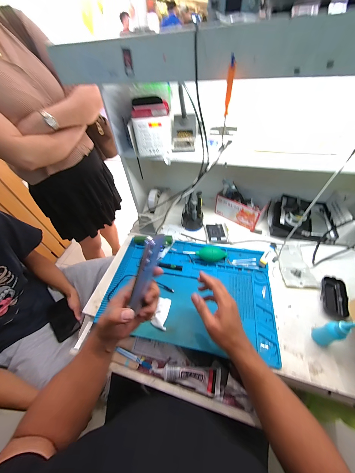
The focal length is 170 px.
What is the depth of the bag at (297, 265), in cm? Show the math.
Endpoints: (286, 244), (310, 288)
Physical size ≈ 16.0 cm
Size in pixels = √((310 − 286)² + (288 − 244)²) = 50 px
Depth = focal length × physical size ÷ size in pixels = 170 × 16.0 ÷ 50 = 54.4 cm
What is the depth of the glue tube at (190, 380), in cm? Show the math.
Endpoints: (151, 371), (221, 377)
Physical size ≈ 18.0 cm
Size in pixels = √((221 − 151)² + (377 − 371)²) = 70 px
Depth = focal length × physical size ÷ size in pixels = 170 × 18.0 ÷ 70 = 43.7 cm
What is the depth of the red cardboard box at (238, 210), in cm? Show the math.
Endpoints: (215, 207), (263, 217)
Physical size ≈ 19.2 cm
Size in pixels = √((263 − 215)² + (217 − 207)²) = 49 px
Depth = focal length × physical size ÷ size in pixels = 170 × 19.2 ÷ 49 = 66.6 cm
